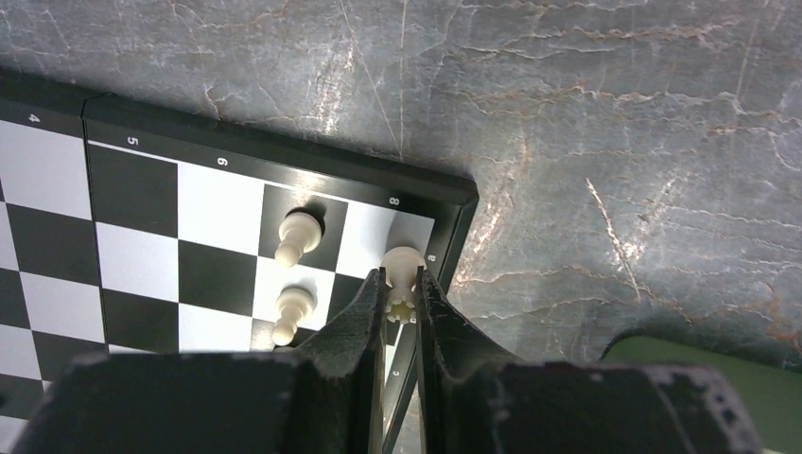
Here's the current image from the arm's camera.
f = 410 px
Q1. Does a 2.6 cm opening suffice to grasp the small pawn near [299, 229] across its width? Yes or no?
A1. yes

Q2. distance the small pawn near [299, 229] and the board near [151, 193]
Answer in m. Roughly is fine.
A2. The small pawn near [299, 229] and the board near [151, 193] are 0.06 m apart.

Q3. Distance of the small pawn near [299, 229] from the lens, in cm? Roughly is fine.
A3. The distance between the lens and the small pawn near [299, 229] is 15 cm.

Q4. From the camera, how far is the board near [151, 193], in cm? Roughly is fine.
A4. The estimated depth of the board near [151, 193] from the camera is 15 cm.

